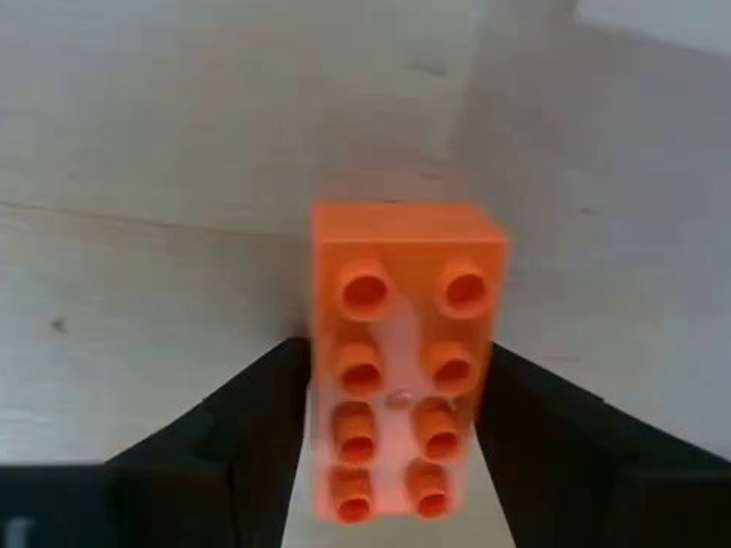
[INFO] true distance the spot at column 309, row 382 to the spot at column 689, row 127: 87 mm.
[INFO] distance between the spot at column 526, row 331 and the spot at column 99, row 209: 92 mm.
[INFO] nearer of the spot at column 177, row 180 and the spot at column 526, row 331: The spot at column 177, row 180.
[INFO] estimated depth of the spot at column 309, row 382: 92 mm.
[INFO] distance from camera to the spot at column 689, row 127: 95 mm.
